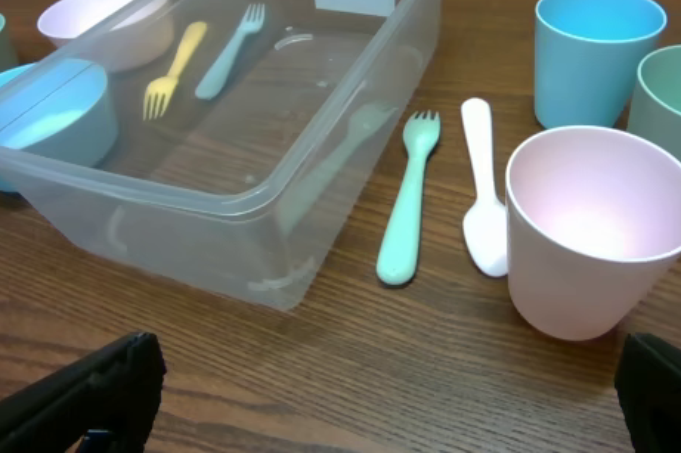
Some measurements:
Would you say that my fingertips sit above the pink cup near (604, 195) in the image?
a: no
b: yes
a: no
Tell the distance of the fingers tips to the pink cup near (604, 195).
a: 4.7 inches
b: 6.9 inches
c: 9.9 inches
b: 6.9 inches
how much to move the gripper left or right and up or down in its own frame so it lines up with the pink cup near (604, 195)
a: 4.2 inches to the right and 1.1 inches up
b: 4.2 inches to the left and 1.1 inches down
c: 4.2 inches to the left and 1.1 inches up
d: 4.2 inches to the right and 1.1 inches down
d: 4.2 inches to the right and 1.1 inches down
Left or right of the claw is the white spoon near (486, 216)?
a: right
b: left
a: right
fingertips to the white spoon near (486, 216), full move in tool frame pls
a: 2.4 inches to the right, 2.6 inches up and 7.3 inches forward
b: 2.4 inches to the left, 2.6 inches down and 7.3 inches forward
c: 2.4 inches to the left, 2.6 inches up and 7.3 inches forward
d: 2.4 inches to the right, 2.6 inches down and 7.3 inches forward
d: 2.4 inches to the right, 2.6 inches down and 7.3 inches forward
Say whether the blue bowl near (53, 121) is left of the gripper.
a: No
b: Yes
b: Yes
